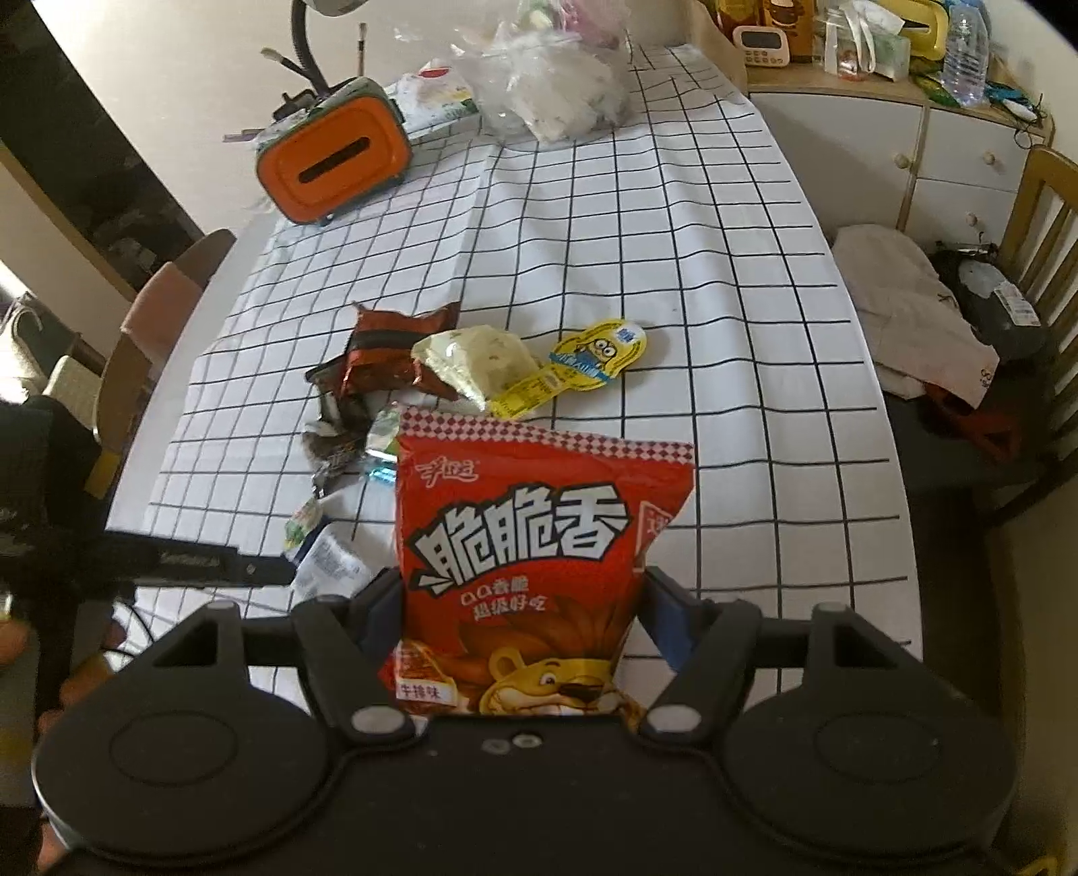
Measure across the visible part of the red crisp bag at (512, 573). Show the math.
Actual span ≈ 6.1 cm
Endpoints: (398, 558), (639, 590)
Span in pixels = √((639 − 398)² + (590 − 558)²) = 243 px
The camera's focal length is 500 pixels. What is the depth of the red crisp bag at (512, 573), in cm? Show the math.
Distance = focal length × actual span / span in pixels = 500 × 6.1 / 243 = 12.6 cm
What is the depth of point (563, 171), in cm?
48.6
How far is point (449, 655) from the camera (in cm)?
12.1
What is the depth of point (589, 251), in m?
0.411
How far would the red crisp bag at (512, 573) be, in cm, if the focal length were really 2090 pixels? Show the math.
Distance = focal length × actual span / span in pixels = 2090 × 6.1 / 243 = 52.5 cm
